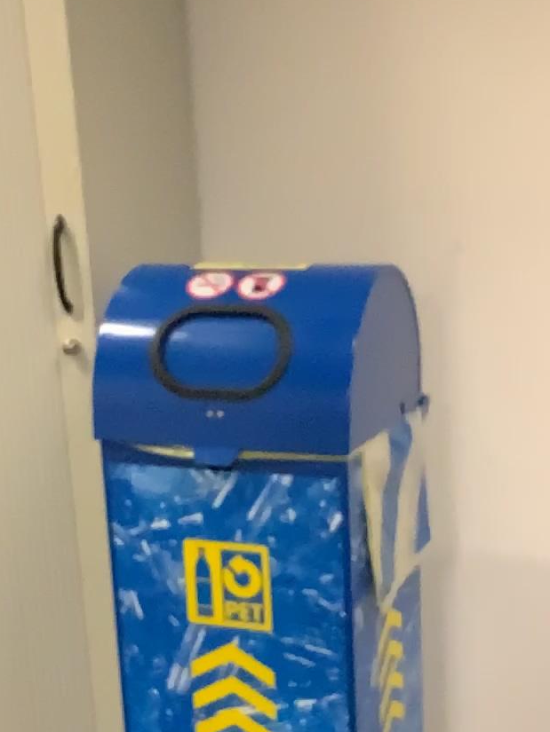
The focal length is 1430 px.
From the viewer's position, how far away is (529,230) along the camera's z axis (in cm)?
237

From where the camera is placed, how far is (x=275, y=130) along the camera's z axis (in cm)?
248

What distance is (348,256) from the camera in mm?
2478

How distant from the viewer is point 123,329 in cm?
198

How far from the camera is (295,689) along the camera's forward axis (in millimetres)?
1976

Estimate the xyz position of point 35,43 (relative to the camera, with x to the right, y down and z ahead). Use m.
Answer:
(-0.36, -0.48, 2.14)

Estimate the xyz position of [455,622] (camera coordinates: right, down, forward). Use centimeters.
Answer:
(33, 47, 259)

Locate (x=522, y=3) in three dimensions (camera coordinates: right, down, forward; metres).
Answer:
(0.38, -0.56, 2.29)

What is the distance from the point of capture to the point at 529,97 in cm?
232

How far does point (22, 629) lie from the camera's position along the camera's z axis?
2.41m

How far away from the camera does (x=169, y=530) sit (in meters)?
1.99

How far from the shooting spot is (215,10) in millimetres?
2463
